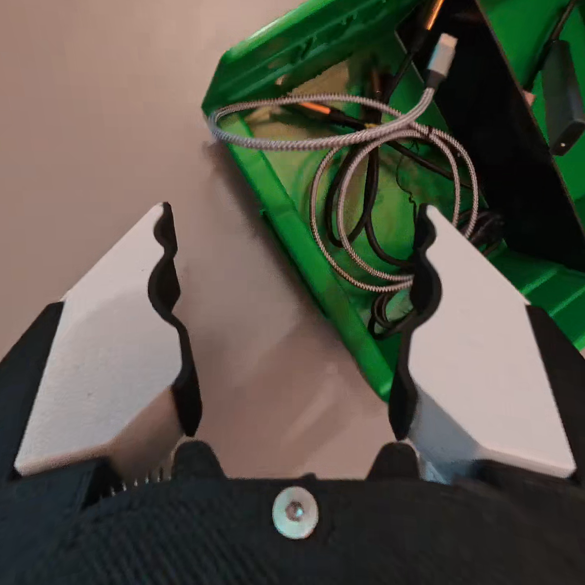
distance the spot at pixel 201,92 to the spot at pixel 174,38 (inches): 1.4
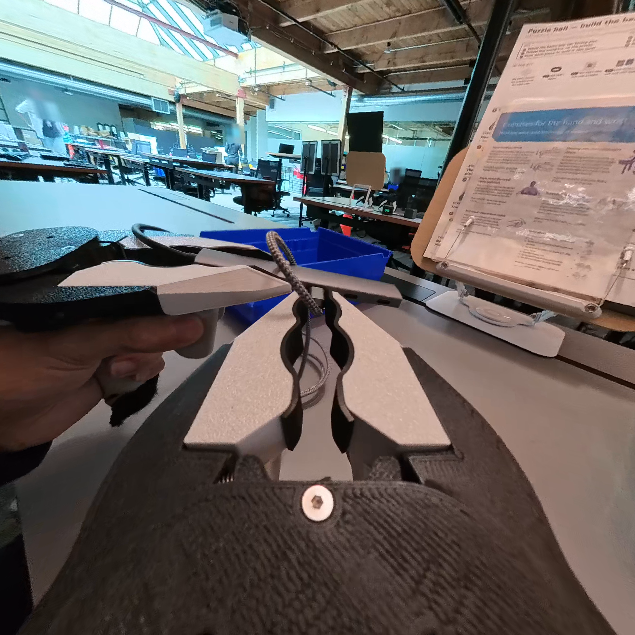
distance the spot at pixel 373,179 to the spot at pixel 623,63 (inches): 65.7
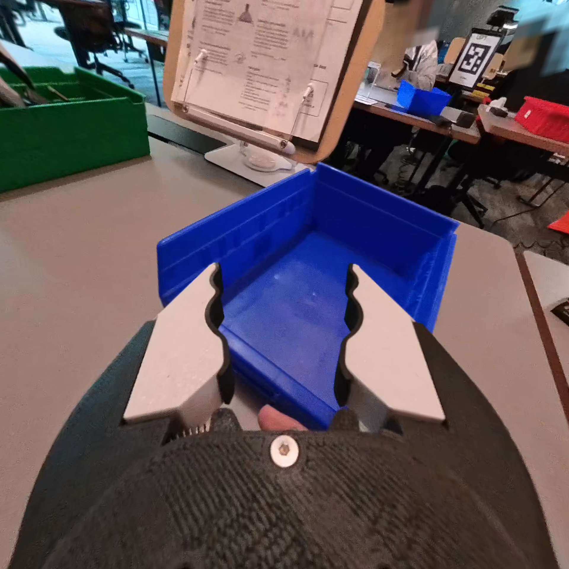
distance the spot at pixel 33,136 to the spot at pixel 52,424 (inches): 15.8
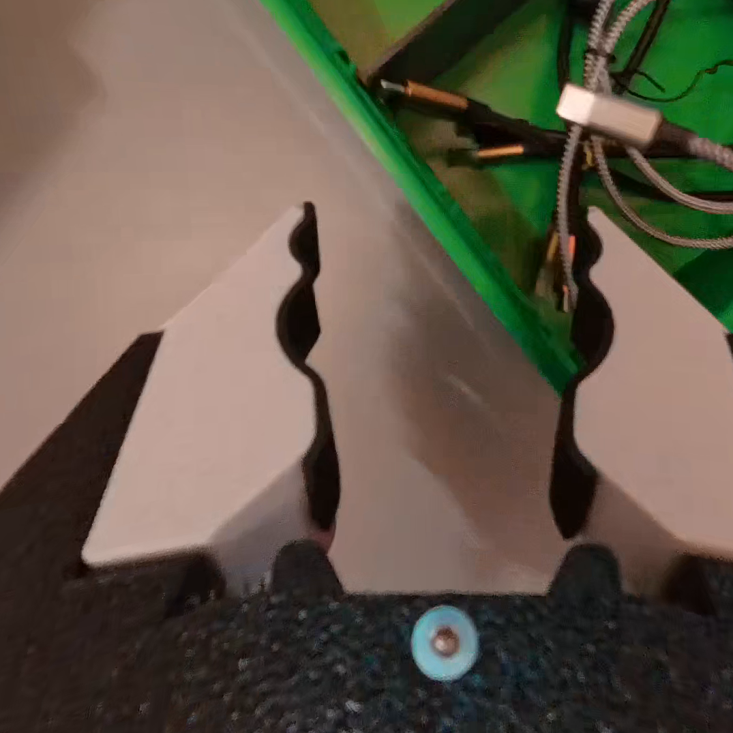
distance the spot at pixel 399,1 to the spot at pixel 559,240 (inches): 4.5
